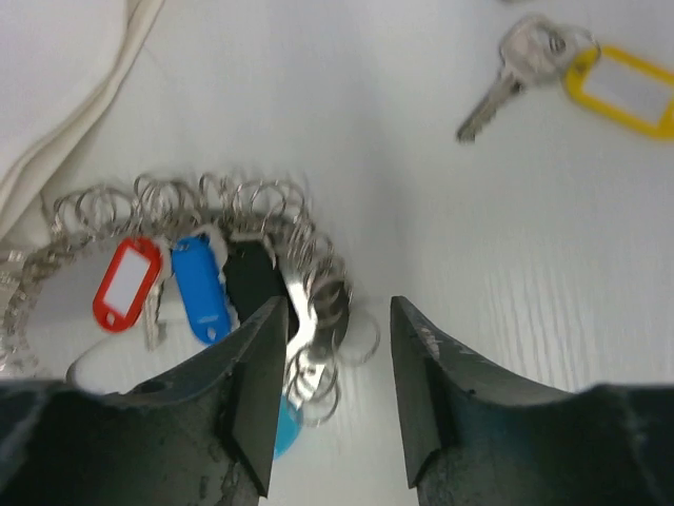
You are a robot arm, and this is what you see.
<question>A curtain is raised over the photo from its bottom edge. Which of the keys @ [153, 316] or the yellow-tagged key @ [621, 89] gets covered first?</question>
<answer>The keys.</answer>
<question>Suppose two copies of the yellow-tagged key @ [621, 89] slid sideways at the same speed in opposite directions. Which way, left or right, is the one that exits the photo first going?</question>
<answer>Right.</answer>
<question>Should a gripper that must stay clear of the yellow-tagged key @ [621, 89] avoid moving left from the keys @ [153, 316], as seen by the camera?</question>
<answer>No.</answer>
